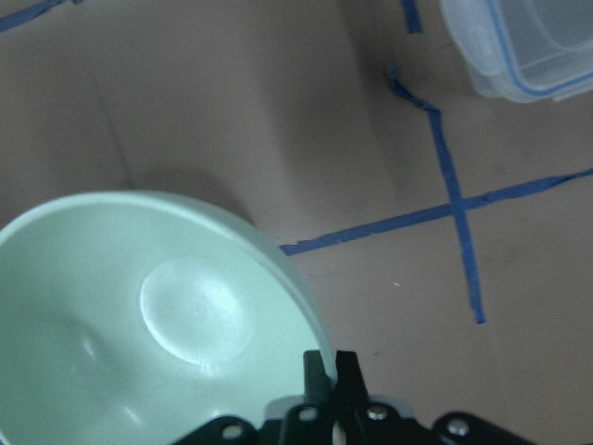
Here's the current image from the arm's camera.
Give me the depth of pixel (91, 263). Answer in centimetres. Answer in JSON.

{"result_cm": 17.5}

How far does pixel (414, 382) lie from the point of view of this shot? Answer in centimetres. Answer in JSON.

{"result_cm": 37.3}

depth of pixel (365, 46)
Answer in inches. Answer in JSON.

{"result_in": 12.5}

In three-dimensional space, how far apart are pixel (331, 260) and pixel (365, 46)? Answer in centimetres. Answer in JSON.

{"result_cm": 16.9}

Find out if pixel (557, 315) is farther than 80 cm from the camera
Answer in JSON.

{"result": false}

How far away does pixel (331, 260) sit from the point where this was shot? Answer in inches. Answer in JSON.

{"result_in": 14.0}

